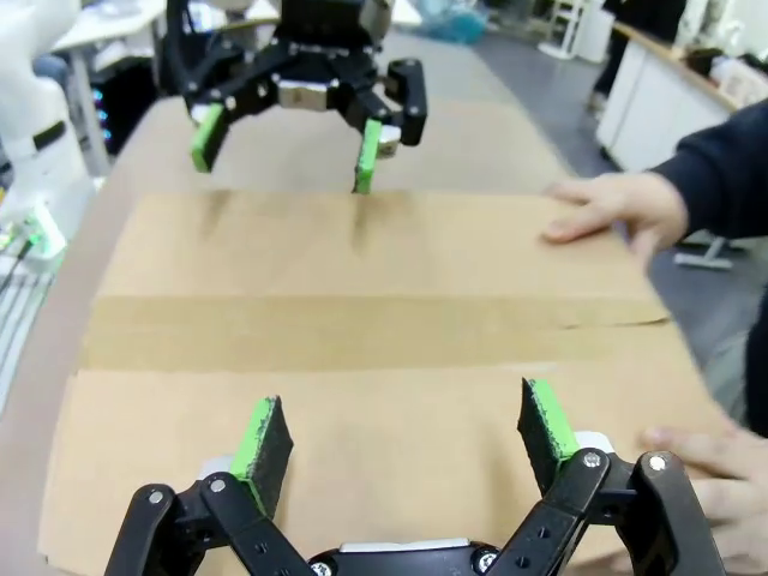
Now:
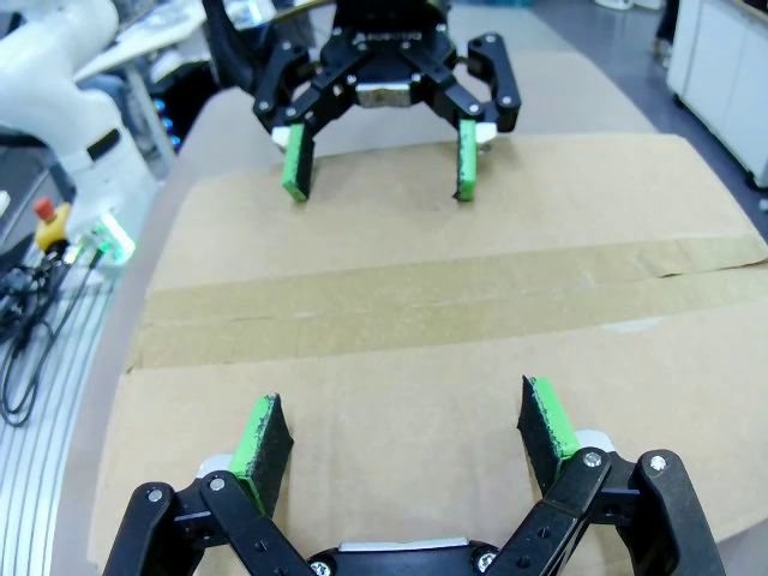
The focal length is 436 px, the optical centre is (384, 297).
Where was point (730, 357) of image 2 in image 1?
[610, 400]
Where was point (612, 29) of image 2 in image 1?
[551, 76]
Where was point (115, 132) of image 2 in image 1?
[61, 124]
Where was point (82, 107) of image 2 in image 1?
[35, 94]
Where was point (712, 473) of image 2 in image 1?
hidden
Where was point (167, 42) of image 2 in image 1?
[117, 33]
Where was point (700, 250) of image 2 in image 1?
[593, 308]
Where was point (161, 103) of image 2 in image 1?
[99, 94]
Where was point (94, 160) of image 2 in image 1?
[38, 150]
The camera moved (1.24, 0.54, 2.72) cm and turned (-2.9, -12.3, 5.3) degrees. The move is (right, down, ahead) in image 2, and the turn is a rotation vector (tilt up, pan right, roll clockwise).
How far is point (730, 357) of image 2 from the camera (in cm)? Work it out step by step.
Same point in image 1: (610, 400)
Lens distortion: too large to triangulate
Depth by eye ≈ 13.6 cm
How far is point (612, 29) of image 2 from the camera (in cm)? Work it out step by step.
Same point in image 1: (551, 76)
Lens distortion: too large to triangulate
Depth by eye ≈ 283.3 cm
